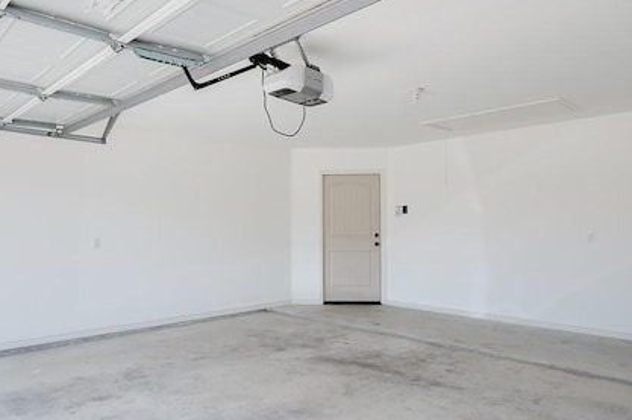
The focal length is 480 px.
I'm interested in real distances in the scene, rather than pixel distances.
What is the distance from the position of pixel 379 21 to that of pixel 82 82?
2.14 metres

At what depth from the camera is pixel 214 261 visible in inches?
251

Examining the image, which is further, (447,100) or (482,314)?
(482,314)

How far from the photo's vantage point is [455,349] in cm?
494

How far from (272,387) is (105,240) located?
9.28 feet

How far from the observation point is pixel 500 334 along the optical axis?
18.3 feet

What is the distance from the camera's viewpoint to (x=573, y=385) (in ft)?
12.8

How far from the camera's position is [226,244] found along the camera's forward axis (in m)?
6.55

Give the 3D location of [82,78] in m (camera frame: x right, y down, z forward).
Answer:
(-1.67, -0.94, 3.27)

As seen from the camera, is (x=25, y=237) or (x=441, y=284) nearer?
(x=25, y=237)

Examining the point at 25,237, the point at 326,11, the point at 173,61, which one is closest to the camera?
the point at 326,11

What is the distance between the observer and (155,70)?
10.6 feet

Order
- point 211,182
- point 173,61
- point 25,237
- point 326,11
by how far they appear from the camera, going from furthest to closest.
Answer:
point 211,182, point 25,237, point 173,61, point 326,11

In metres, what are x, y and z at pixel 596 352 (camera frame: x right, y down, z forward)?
(2.67, 1.39, 4.88)

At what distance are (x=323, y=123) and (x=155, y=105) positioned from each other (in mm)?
1986

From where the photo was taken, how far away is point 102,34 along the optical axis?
8.27 ft

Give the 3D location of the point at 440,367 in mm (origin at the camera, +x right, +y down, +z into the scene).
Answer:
(1081, 1401, 4301)

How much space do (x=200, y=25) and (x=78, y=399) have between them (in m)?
2.71

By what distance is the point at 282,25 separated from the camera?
258 cm

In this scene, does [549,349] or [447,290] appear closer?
[549,349]

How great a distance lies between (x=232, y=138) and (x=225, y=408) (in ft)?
13.0

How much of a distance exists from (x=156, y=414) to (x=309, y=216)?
15.7ft

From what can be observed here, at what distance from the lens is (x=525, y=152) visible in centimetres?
626
